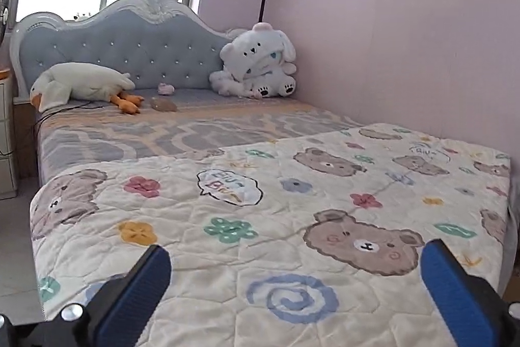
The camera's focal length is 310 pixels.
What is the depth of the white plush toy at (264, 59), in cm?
240.7
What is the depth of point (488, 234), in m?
0.646
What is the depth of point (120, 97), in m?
1.639
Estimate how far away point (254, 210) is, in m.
0.629
